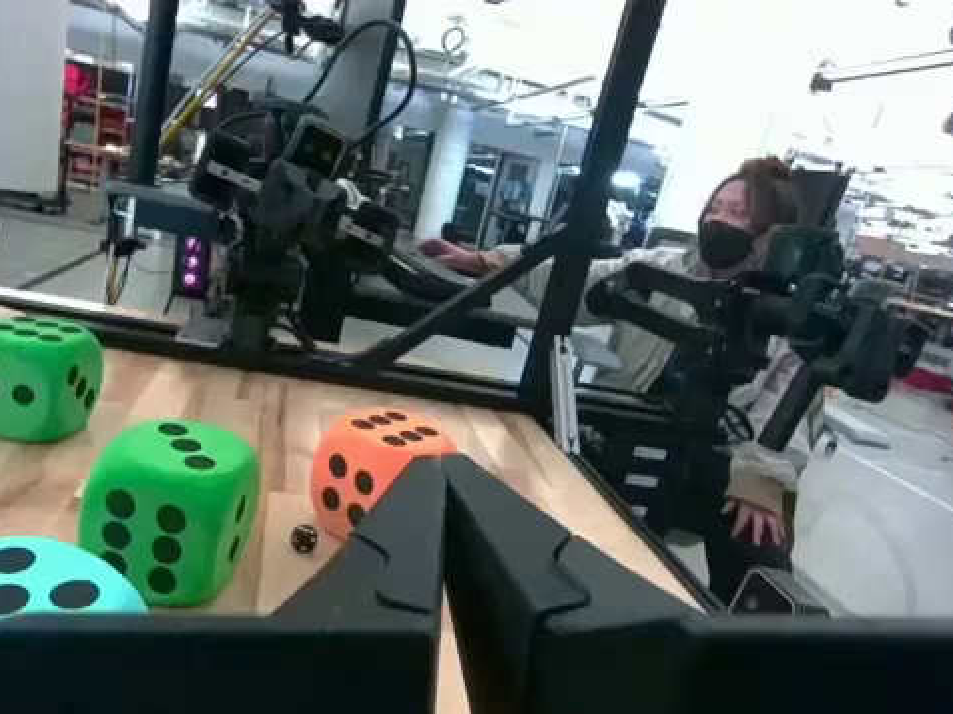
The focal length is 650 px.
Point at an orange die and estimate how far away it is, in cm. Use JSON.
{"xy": [373, 439], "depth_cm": 43.7}
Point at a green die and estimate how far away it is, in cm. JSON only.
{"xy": [174, 479], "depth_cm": 33.7}
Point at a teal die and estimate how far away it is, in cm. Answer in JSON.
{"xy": [6, 577], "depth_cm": 23.7}
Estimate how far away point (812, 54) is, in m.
4.087
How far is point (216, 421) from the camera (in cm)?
60.7
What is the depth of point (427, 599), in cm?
6.1
